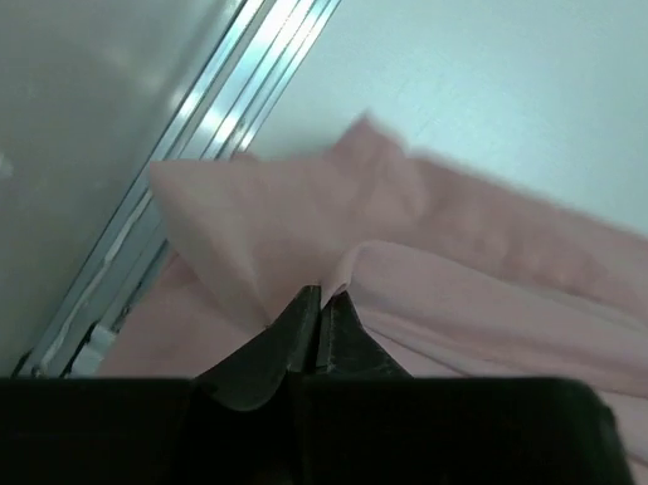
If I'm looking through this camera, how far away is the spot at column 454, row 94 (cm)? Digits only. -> 36.3
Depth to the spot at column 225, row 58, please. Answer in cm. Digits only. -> 37.7
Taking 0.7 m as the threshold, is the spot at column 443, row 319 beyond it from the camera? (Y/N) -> N.
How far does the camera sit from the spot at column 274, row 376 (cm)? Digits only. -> 8.1
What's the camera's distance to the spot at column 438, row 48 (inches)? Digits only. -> 14.1
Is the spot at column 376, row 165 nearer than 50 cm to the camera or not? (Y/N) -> Y.
